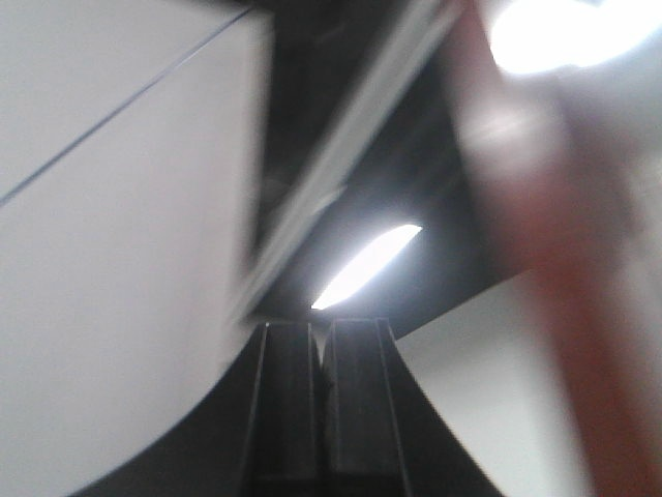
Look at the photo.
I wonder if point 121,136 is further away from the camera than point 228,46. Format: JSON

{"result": false}

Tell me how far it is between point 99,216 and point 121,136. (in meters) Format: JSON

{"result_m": 0.148}

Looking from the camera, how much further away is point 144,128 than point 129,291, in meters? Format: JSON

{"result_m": 0.130}

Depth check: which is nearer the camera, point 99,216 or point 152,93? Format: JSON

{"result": "point 99,216"}

